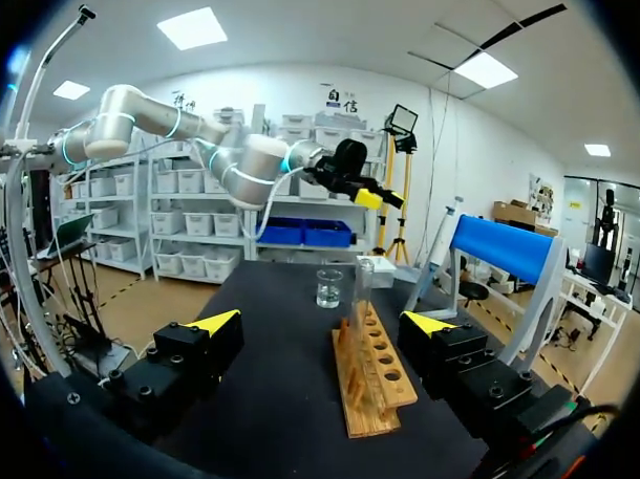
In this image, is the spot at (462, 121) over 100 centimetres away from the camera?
Yes
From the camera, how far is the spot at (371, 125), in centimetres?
227.9 centimetres
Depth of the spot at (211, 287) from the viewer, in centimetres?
206.6 centimetres
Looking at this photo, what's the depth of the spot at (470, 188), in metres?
2.504 metres
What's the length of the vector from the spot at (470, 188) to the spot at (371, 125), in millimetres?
1628 millimetres
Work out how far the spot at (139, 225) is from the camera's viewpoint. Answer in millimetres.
1892 millimetres
